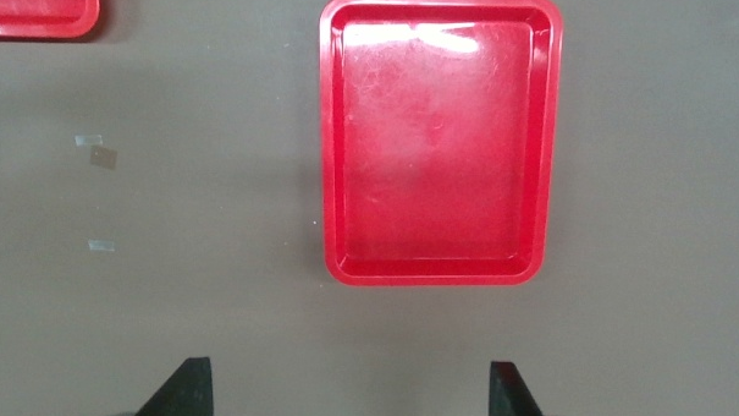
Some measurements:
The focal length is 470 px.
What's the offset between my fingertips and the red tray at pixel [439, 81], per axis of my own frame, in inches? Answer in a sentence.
In the end effector's own frame, reaching the red tray at pixel [439, 81] takes a move of 3.0 inches right, 5.9 inches up and 15.8 inches forward.
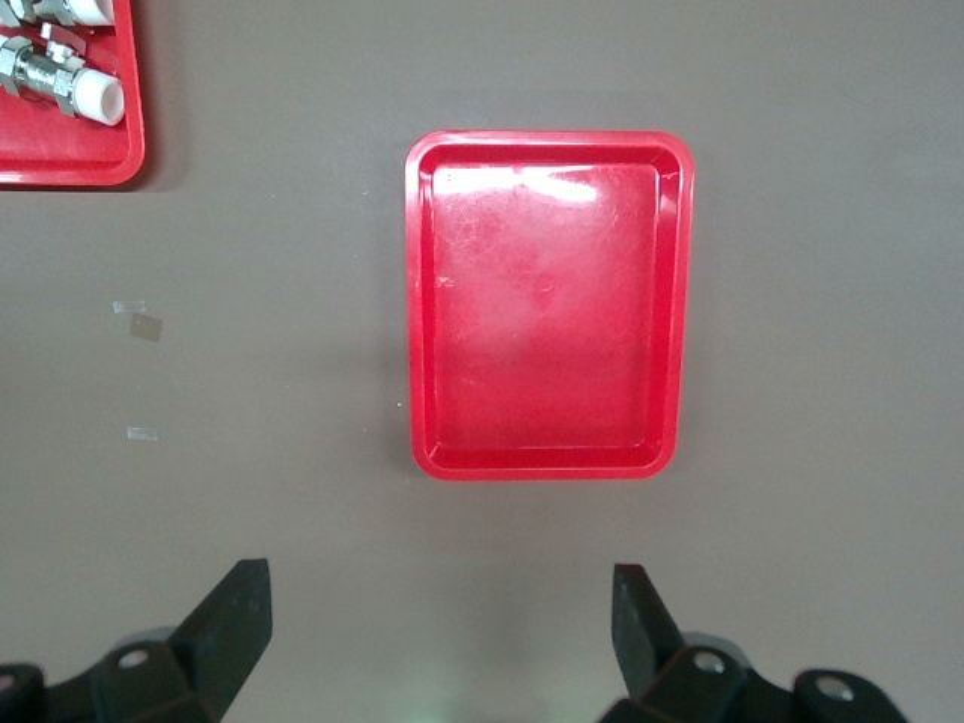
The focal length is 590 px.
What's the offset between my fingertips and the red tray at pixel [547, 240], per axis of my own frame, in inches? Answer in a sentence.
In the end effector's own frame, reaching the red tray at pixel [547, 240] takes a move of 2.9 inches right, 5.2 inches up and 16.5 inches forward.
